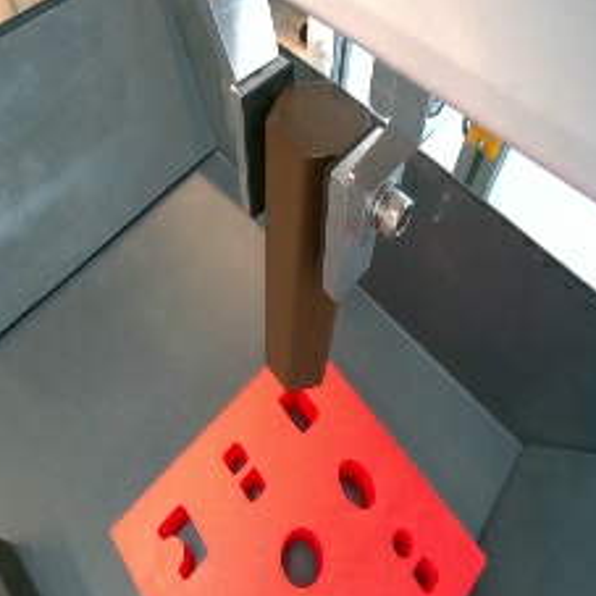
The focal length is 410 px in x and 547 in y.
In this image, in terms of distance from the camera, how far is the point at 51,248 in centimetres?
48.4

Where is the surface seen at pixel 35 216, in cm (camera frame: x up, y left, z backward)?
(7.3, 31.2, -47.5)

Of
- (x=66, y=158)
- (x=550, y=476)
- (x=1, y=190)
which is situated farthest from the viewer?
(x=66, y=158)

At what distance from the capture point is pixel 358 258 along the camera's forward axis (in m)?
0.136

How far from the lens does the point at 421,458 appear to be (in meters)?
0.433

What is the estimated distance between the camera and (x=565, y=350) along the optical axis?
0.370 m

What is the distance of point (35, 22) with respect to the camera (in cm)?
47.2

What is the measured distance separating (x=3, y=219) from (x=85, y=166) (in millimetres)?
102

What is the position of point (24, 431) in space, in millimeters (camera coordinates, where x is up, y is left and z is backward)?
(-107, 290, -420)

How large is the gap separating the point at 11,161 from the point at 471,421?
1.856ft

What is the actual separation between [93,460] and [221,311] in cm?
18.4

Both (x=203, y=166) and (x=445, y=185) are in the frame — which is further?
(x=203, y=166)

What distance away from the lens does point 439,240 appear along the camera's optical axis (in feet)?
1.380

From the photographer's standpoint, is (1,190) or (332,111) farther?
(1,190)

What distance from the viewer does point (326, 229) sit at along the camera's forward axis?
131 millimetres

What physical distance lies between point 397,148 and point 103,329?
444mm

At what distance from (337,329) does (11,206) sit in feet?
1.295

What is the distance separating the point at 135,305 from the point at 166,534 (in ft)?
0.705

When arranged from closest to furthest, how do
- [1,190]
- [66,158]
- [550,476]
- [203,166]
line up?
[550,476] < [1,190] < [66,158] < [203,166]

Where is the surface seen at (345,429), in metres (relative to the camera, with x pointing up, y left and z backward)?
(-0.094, -0.045, -0.390)

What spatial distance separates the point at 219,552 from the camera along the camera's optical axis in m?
0.340

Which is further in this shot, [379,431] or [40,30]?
[40,30]

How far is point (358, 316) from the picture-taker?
1.643 ft
